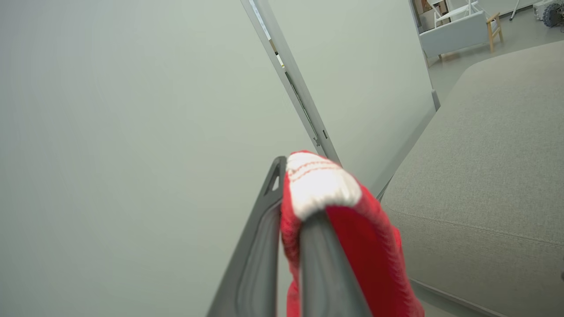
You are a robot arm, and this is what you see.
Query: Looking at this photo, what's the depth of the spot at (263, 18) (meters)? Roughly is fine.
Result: 0.63
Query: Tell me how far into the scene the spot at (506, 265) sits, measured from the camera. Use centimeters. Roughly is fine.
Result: 37
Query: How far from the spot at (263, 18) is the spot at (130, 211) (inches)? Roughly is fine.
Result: 25
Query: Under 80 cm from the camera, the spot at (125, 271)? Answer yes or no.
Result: Yes
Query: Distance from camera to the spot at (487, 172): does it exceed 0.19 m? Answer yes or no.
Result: Yes
